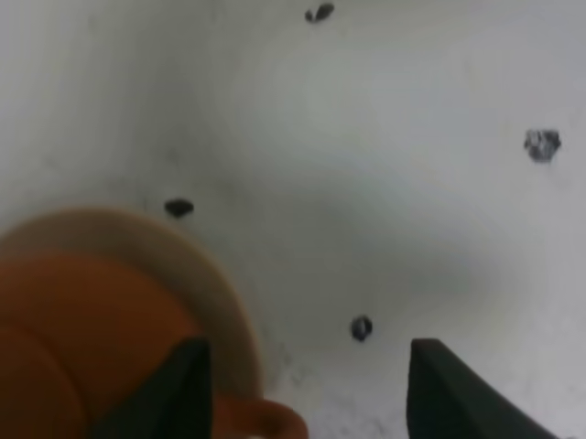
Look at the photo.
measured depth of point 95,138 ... 6.7 inches
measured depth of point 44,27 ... 6.8 inches
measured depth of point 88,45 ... 6.7 inches
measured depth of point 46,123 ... 6.9 inches
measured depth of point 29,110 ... 6.9 inches
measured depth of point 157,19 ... 6.6 inches
